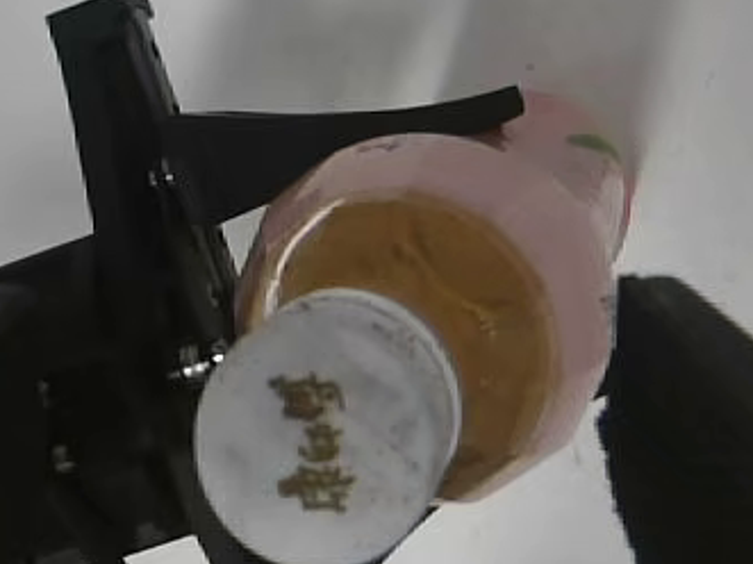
From the viewpoint of this photo, the cap @ (324, 428) is 12.9 centimeters away.
The end effector points straight at the cap @ (324, 428) after shifting 0.1 centimeters to the left and 1.2 centimeters down.
